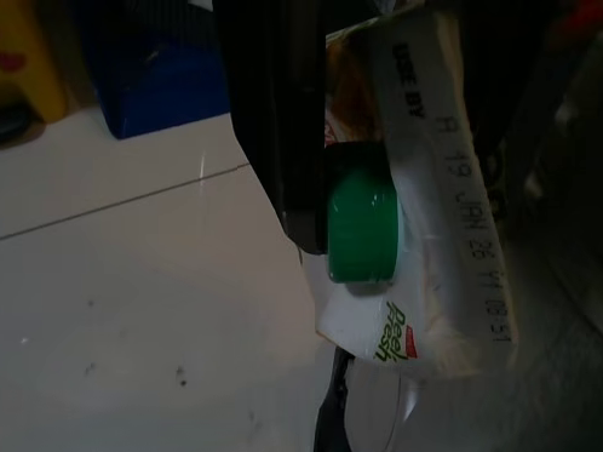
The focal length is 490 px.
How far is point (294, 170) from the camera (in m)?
0.075
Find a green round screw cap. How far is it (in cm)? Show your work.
Pixel: (365, 199)
Opposite edges: (363, 167), (363, 281)
Apparent size = 281 - 167 = 114 px
Actual size ~ 2.0 cm
Depth = focal length * actual size / apparent size = 490 * 2.0 / 114 = 8.6 cm
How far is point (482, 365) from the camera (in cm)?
8.4
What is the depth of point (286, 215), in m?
0.084
